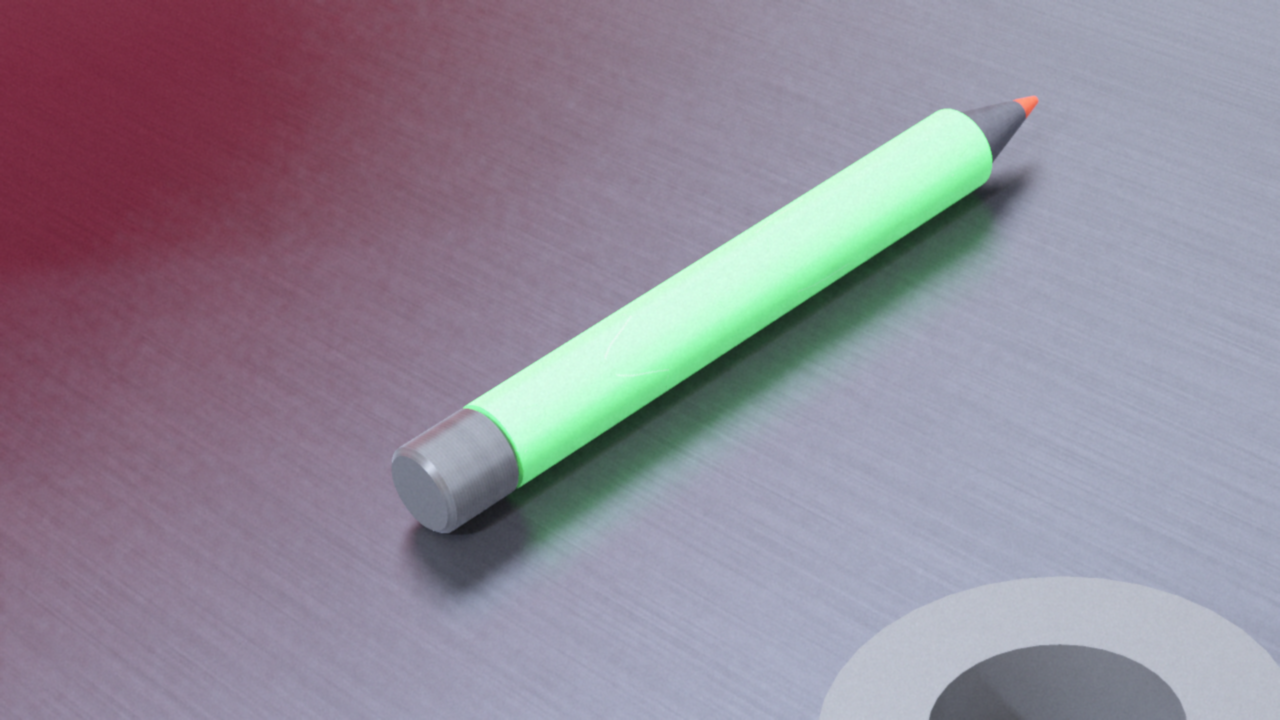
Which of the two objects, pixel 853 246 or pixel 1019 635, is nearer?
pixel 1019 635

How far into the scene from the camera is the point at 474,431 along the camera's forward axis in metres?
0.42

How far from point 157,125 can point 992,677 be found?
251 mm

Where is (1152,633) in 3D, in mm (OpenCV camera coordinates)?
(66, 35, 354)

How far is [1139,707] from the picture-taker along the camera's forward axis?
35.4 centimetres

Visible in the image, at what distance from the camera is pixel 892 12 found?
546 mm

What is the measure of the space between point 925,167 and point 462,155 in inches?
3.78

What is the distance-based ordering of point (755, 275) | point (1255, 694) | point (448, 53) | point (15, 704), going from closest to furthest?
1. point (1255, 694)
2. point (15, 704)
3. point (755, 275)
4. point (448, 53)

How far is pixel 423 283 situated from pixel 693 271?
2.32 inches

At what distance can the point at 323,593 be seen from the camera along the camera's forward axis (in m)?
0.41

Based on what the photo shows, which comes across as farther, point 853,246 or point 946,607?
point 853,246

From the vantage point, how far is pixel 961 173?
474 millimetres

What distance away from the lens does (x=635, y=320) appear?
1.435ft

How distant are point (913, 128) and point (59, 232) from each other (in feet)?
0.53

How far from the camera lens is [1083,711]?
36.0cm

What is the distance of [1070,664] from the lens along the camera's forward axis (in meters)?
0.36

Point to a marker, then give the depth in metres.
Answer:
(696, 316), 0.441 metres

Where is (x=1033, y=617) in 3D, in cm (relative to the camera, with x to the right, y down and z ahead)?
(5.1, 3.4, 35.9)
